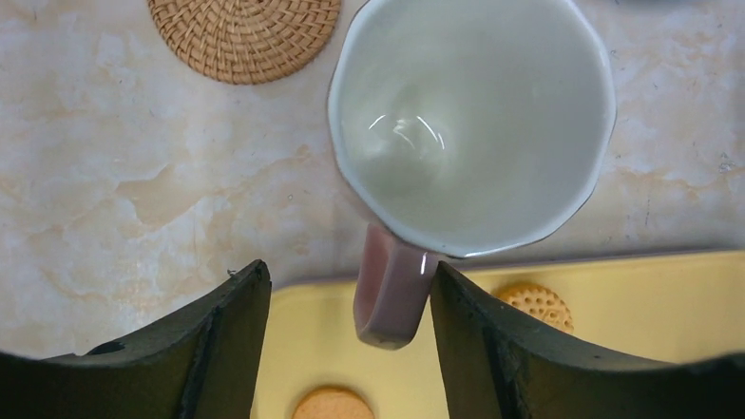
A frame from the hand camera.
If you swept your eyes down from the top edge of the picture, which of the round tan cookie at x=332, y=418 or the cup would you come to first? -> the cup
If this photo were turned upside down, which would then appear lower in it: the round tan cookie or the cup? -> the cup
